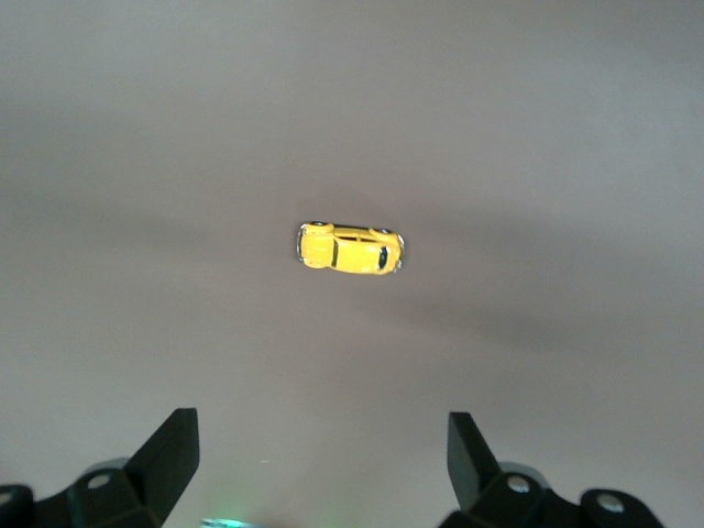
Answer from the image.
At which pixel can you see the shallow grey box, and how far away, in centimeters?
I can't spot any shallow grey box.
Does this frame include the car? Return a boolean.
True
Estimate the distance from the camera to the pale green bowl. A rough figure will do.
I don't see the pale green bowl anywhere in the frame.
